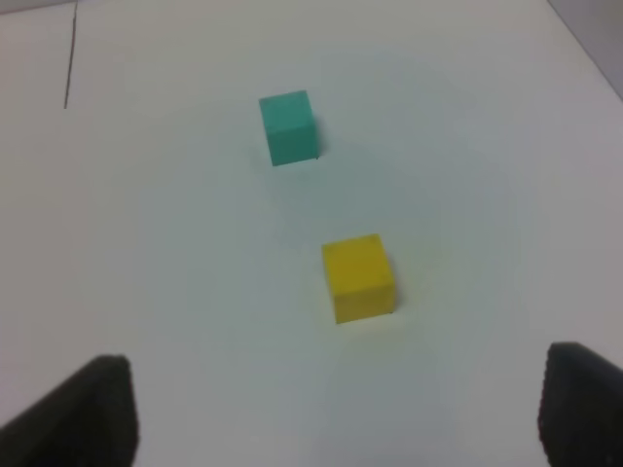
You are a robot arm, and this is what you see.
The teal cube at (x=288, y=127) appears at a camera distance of 460 millimetres.
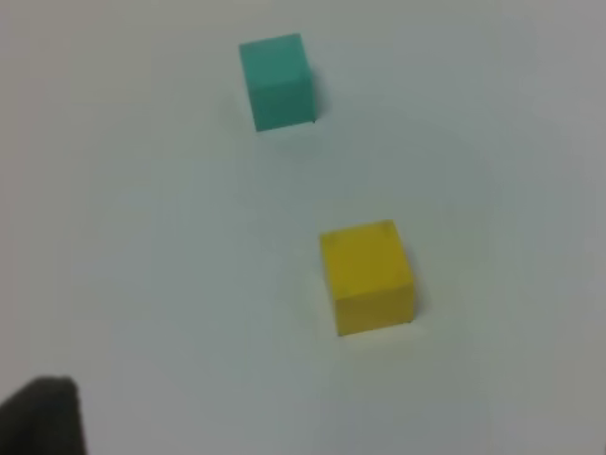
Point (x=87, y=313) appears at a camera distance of 414 millimetres.
